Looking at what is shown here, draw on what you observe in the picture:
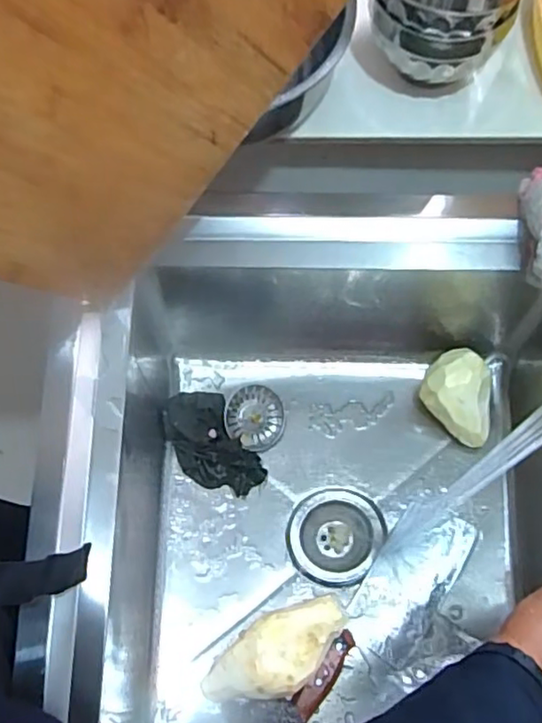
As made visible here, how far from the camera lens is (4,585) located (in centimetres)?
35.8

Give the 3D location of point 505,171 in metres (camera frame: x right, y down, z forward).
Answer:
(0.261, -0.192, 0.737)

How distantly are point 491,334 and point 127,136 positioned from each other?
463 mm

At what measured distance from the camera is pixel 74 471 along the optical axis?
20.76 inches

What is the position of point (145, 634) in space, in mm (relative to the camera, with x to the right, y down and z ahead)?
(-135, 298, 612)

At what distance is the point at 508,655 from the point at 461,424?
14.79 inches

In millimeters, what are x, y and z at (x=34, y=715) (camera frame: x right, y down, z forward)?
(-146, 220, 343)

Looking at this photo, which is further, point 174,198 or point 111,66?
point 174,198

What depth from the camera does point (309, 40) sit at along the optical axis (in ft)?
1.651

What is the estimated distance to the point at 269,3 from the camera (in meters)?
0.468

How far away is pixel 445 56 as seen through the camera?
62.7cm

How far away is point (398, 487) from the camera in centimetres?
70.1

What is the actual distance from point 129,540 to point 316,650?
241 millimetres

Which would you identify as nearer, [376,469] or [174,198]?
[174,198]

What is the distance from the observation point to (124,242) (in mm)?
554

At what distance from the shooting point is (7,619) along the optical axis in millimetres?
463

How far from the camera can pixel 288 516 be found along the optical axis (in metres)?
0.687

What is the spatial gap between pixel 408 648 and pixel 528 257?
410mm

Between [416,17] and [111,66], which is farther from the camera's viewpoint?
[416,17]

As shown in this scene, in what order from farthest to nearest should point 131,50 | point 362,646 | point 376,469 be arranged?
point 376,469, point 362,646, point 131,50

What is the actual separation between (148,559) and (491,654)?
0.425 metres

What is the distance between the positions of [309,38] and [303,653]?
1.663 feet

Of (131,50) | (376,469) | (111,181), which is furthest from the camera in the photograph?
(376,469)
